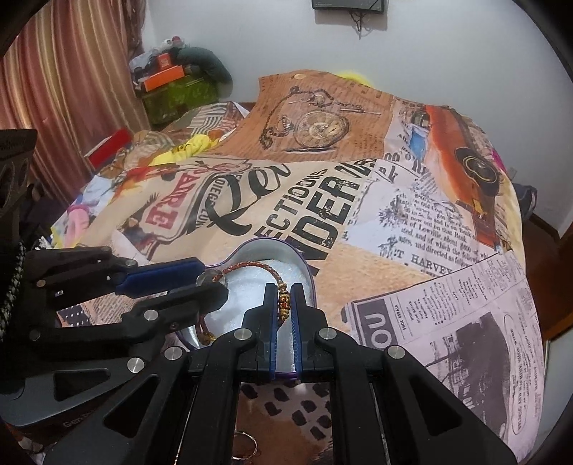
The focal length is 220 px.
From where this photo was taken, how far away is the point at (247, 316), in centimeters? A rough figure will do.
~9 cm
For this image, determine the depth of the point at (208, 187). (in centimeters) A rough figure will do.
~27 cm
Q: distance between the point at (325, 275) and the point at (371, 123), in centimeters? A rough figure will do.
~41 cm
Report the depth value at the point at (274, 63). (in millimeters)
~1135 mm
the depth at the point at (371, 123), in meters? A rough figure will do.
~0.42 m
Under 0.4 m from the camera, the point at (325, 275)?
yep
